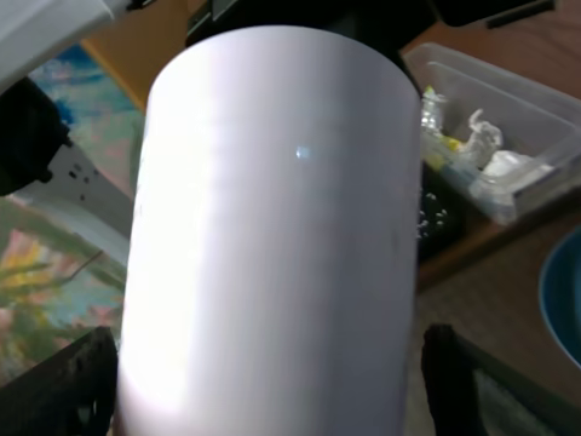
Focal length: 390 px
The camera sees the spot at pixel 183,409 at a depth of 6.9 cm.
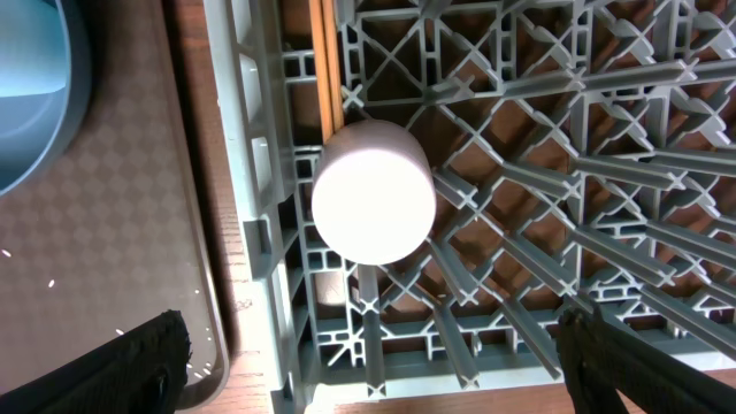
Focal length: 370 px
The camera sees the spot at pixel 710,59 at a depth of 24.8 cm.
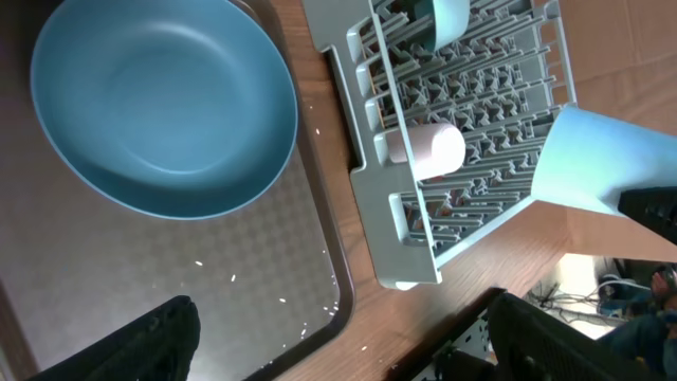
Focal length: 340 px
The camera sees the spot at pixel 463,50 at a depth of 57.3 cm.
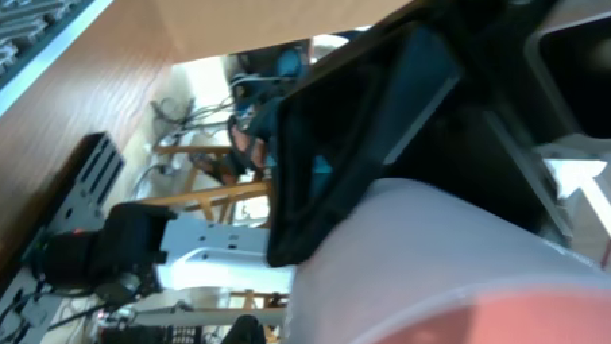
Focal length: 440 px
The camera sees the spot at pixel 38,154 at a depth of 48.5 cm.
